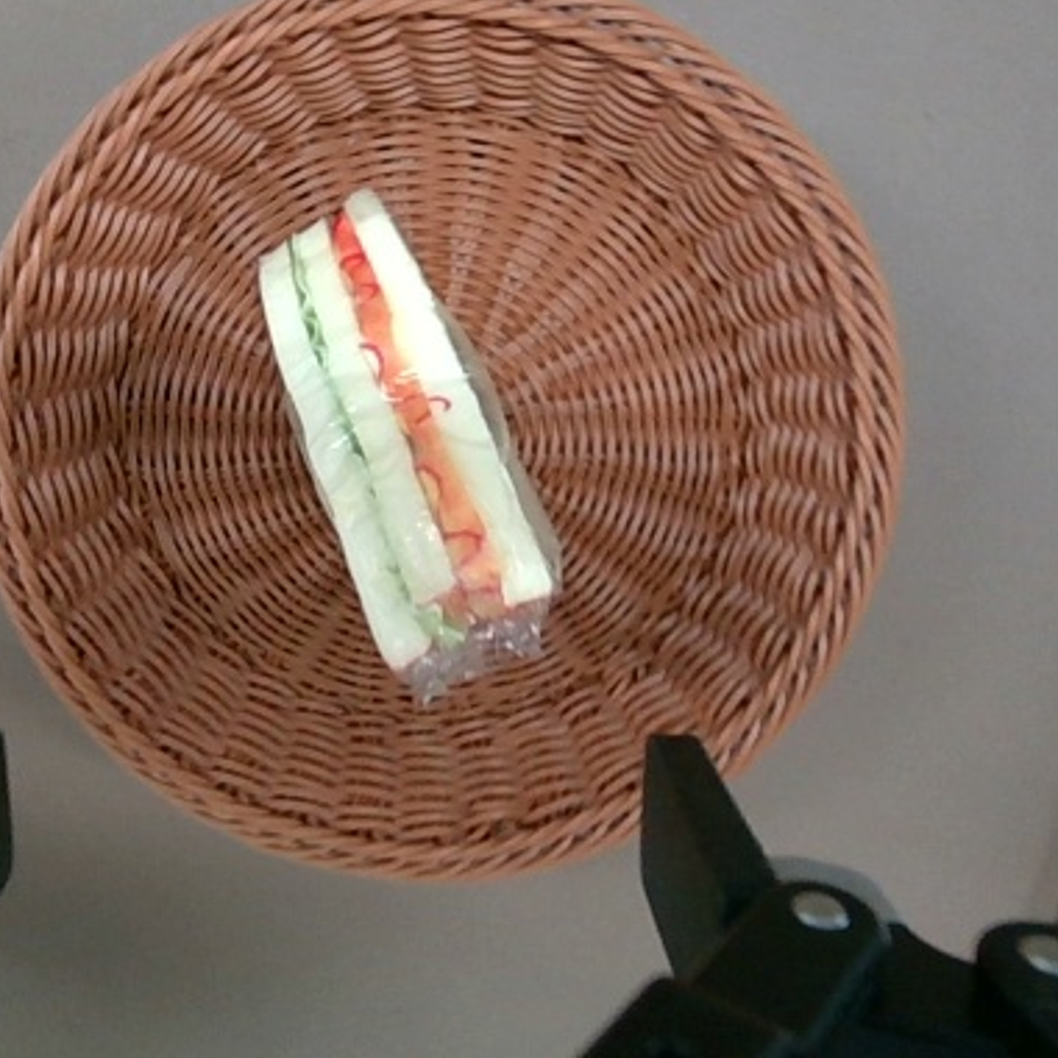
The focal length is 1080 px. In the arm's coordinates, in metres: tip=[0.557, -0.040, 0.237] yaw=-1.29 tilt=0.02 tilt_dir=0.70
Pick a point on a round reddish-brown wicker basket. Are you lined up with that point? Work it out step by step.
Round reddish-brown wicker basket: at (160, 224)
Going straight down, the gripper lands at: (369, 541)
Gap right in the image ≈ -0.071 m
Gap up in the image ≈ 0.083 m
Image right, in the arm's axes = (cos(yaw), sin(yaw)) = (cos(-1.29), sin(-1.29)) = (0.277, -0.961)
Image up, in the arm's axes = (-sin(yaw), cos(yaw)) = (0.961, 0.277)
Move = gap right × image right + gap up × image up = -0.071 × (0.277, -0.961) + 0.083 × (0.961, 0.277) = (0.060, 0.091) m
Target = tip + move = (0.557, -0.040) + (0.060, 0.091) = (0.617, 0.051) m
Length of the move = √(0.060² + 0.091²) = 0.109 m
Lined up (within 0.02 m)? 0.109 ≥ 0.02, so no
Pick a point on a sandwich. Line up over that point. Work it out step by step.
Sandwich: at (402, 452)
Going straight down, the gripper lands at: (369, 541)
Gap right in the image ≈ 0.009 m
Gap up in the image ≈ 0.020 m
Image right, in the arm's axes = (cos(yaw), sin(yaw)) = (cos(-1.29), sin(-1.29)) = (0.277, -0.961)
Image up, in the arm's axes = (-sin(yaw), cos(yaw)) = (0.961, 0.277)
Move = gap right × image right + gap up × image up = 0.009 × (0.277, -0.961) + 0.020 × (0.961, 0.277) = (0.022, -0.003) m
Target = tip + move = (0.557, -0.040) + (0.022, -0.003) = (0.579, -0.043) m
Length of the move = √(0.022² + (-0.003)²) = 0.022 m
Lined up before moving (within 0.02 m)? 0.022 ≥ 0.02, so no
